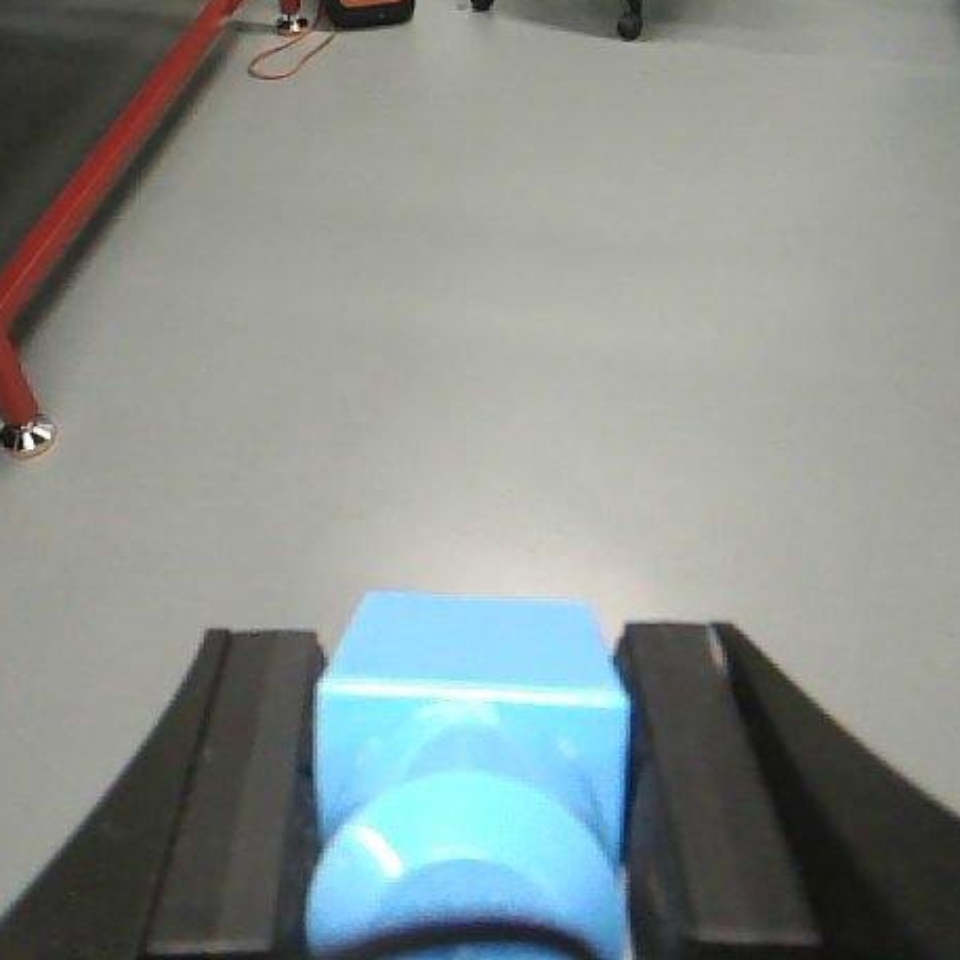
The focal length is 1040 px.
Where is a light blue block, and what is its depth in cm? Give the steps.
Position in the image: (467, 708)
Opposite edges: (314, 776), (627, 776)
Span in pixels = 627 - 314 = 313 px
Real span ≈ 3.3 cm
Distance = focal length · real span / span in pixels = 1040 · 3.3 / 313 = 11.0 cm
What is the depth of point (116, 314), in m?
1.813
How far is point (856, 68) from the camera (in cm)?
242.7
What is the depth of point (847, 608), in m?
1.418
